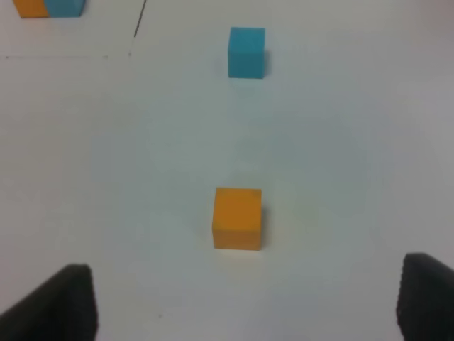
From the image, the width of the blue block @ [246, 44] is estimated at 4 cm.
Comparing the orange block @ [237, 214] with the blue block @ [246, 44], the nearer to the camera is the orange block.
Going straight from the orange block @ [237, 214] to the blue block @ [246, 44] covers 22 cm.
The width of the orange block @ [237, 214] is 4 cm.
